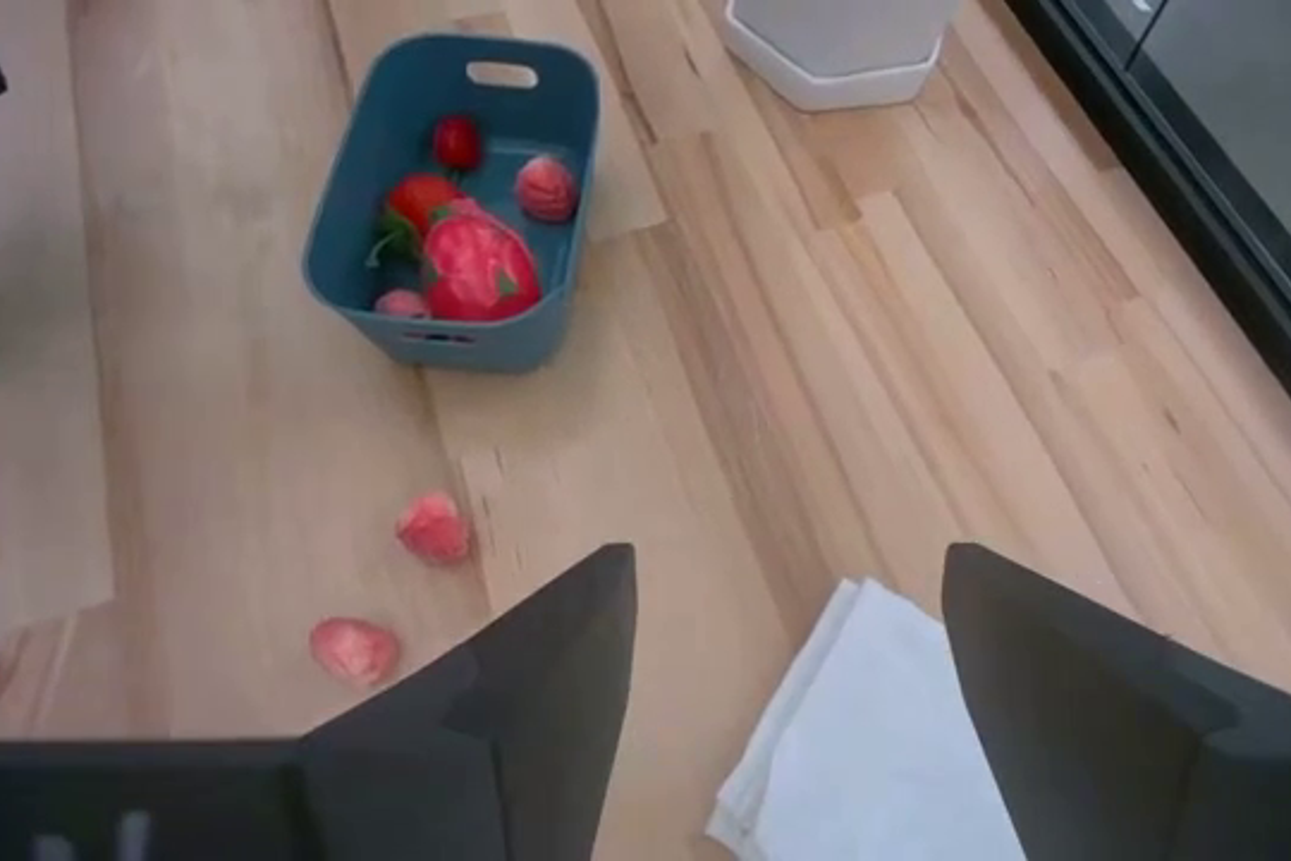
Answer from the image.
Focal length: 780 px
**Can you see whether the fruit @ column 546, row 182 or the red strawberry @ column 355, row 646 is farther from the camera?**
the fruit

